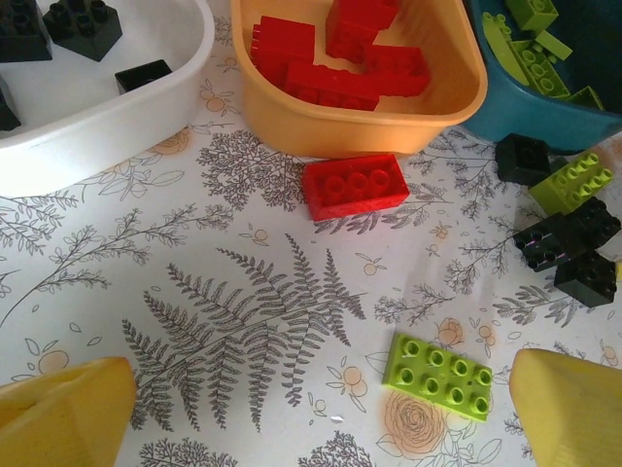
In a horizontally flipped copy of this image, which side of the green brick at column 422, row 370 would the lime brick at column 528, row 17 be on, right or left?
Left.

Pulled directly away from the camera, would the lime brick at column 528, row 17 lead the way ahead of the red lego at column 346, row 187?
Yes.

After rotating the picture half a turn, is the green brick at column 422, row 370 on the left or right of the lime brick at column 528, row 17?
Right.

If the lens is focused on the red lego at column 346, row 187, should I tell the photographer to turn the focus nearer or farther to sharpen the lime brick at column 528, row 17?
Farther.

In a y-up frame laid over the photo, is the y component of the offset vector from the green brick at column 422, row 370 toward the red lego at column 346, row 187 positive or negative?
Positive.

